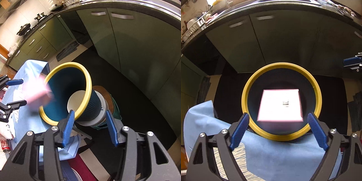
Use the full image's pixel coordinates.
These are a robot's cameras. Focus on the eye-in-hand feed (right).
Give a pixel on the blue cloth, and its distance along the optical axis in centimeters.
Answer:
[278,156], 15.0 centimeters

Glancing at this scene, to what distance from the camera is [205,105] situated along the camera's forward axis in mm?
240

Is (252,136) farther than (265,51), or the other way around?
(265,51)

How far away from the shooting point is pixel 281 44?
1.850 feet

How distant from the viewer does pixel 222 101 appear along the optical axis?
0.990m

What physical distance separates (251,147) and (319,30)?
2.106ft

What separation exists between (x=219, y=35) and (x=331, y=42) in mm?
822

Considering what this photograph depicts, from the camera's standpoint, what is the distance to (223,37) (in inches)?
18.94

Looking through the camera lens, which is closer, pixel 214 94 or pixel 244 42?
pixel 244 42

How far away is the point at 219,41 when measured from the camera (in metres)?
0.520

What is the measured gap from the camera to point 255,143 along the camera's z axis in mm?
169

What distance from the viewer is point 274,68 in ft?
0.951

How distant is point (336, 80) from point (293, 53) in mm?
668

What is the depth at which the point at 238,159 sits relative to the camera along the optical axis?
0.508 ft

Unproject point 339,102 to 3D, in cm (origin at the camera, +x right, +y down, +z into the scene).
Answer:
(75.8, 12.9, 73.8)

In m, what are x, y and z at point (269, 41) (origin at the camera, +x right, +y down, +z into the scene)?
(-0.020, -0.351, 0.539)

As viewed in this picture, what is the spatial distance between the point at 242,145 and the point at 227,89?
1.012 meters

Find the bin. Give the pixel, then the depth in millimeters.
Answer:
[246, 97], 268 millimeters

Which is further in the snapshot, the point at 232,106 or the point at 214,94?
the point at 214,94
